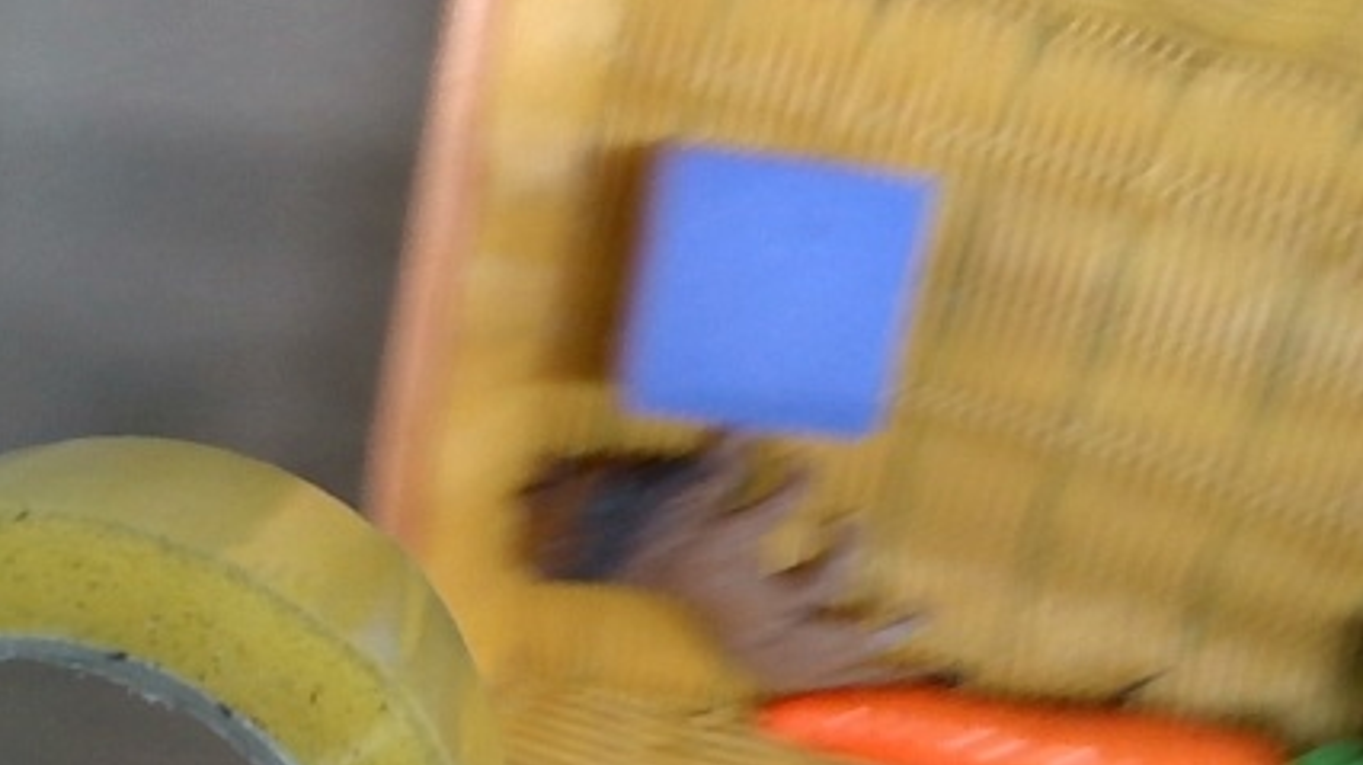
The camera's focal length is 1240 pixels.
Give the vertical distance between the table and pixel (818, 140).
0.0 inches
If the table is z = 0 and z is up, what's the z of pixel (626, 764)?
0.9 inches
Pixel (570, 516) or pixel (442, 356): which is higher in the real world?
pixel (442, 356)
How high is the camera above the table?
13.8 inches
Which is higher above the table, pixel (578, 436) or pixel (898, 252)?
pixel (898, 252)
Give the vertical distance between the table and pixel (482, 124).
2.5 inches
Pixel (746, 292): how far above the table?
2.4 inches
